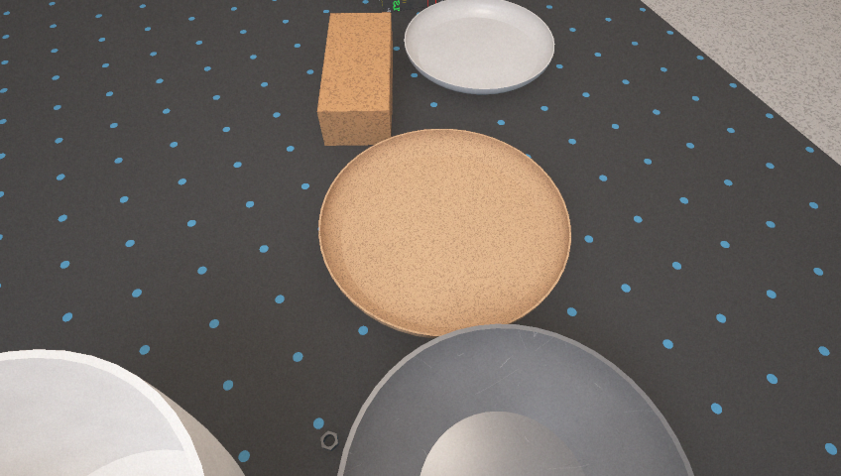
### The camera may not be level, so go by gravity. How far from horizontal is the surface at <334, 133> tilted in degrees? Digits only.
90

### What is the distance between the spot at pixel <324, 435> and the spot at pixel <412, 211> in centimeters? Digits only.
17

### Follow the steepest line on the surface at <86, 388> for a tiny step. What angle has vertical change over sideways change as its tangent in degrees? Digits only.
87

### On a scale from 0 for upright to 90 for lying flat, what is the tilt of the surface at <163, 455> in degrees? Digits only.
89

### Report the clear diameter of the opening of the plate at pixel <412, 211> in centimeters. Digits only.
18

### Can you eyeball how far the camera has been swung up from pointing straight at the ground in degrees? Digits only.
33

